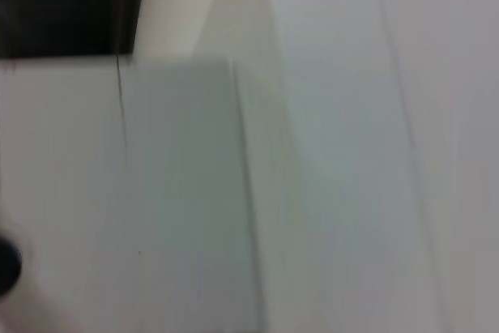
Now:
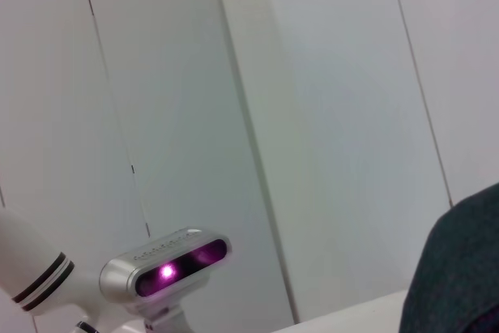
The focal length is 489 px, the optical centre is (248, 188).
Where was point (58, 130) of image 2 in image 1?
[73, 214]
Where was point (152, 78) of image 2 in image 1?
[169, 176]
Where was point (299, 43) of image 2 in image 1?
[312, 161]
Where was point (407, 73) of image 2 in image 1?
[412, 202]
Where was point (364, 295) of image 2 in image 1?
out of view
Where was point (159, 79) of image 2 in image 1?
[176, 177]
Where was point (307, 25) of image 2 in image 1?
[321, 147]
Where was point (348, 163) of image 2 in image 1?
[351, 277]
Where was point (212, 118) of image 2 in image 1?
[220, 218]
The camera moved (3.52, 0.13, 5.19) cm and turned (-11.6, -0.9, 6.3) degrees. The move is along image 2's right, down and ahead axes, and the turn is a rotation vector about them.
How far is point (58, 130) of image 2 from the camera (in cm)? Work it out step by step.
Match in image 1: (73, 214)
Lens distortion: small
Without the rotation = (73, 214) rotated by (11.6, 0.9, -6.3) degrees = (79, 134)
Disparity in x = 79 - 58 = 21 px
Pixels from centre = 79 - 248 = -169 px
Depth = (focal length × move right - pixels from centre × move ahead) / disparity = (489 × 3.52 - (-169) × 5.19) / 21 = (1721.28 - (-877.11)) / 21 = 2598.39 / 21 = 123.7 cm
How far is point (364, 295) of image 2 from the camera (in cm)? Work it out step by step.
Match in image 1: out of view, so can't triangulate
Depth by eye ≈ 96.9 cm
